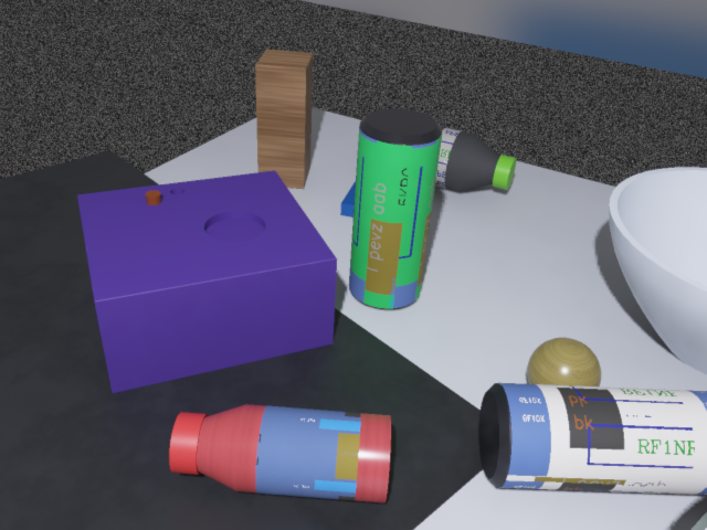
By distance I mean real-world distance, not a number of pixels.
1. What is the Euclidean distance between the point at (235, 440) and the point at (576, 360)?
about 19.7 cm
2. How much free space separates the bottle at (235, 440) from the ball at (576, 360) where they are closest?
about 9.8 cm
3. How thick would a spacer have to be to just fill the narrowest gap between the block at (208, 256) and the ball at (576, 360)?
about 12.4 cm
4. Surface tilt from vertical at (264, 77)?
about 0°
